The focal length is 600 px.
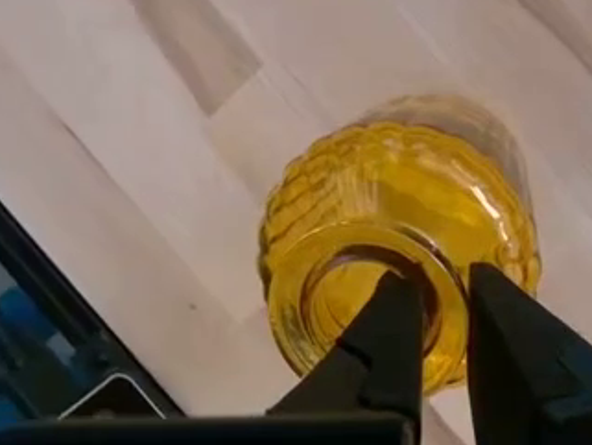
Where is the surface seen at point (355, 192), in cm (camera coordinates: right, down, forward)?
(1.2, -0.6, 11.4)

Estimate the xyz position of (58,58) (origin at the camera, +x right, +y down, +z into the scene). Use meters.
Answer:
(-0.096, -0.067, 0.255)

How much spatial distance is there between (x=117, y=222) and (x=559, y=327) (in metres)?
0.220

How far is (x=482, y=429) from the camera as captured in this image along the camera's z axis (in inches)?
2.94

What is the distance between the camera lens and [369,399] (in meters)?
0.061

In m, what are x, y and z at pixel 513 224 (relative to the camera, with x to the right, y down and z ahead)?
(0.043, 0.000, 0.113)

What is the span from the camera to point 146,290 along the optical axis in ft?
0.885

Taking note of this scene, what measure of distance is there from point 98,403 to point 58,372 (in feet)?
0.076

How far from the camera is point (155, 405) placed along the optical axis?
0.270 meters

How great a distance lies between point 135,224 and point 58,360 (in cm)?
6.6

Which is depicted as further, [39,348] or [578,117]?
[39,348]

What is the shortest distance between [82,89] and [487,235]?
0.648 feet

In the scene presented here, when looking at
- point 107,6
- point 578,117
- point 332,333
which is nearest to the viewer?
point 332,333

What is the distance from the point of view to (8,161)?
0.276 metres

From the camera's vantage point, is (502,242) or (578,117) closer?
(502,242)

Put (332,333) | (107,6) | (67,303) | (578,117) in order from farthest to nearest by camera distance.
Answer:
1. (67,303)
2. (107,6)
3. (578,117)
4. (332,333)

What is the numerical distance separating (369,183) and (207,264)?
0.152m

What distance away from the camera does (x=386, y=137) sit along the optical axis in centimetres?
11.7

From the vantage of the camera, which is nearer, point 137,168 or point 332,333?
point 332,333

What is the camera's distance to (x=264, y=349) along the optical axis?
0.845ft

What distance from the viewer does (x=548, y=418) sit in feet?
0.181

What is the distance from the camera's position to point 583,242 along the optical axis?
0.201m

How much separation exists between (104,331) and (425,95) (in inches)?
6.98
